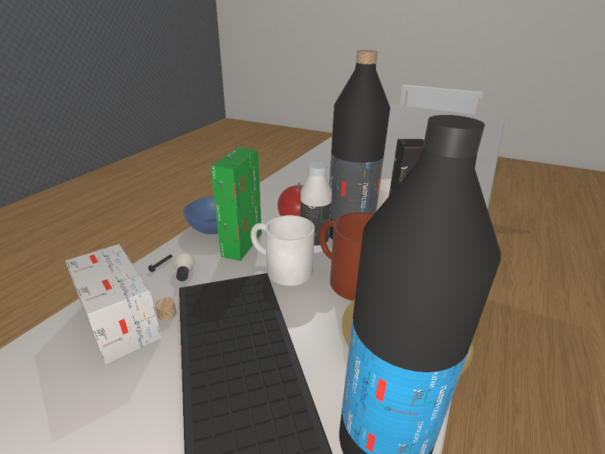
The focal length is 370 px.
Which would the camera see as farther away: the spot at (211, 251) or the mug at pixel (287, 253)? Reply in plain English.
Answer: The farther one is the spot at (211, 251).
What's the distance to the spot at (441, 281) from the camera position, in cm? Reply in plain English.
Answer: 21.1 centimeters or so.
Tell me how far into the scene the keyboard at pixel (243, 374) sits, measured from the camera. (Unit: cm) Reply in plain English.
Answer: 41.1 centimeters.
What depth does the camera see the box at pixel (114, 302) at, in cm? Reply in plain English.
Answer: The camera is 41.3 centimeters from the box at pixel (114, 302).
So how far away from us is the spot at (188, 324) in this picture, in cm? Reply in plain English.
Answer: It's roughly 47.0 centimeters from the lens.
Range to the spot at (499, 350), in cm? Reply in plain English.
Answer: Approximately 154.5 centimeters.
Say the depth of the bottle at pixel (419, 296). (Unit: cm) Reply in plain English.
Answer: Estimated at 22.0 centimeters.
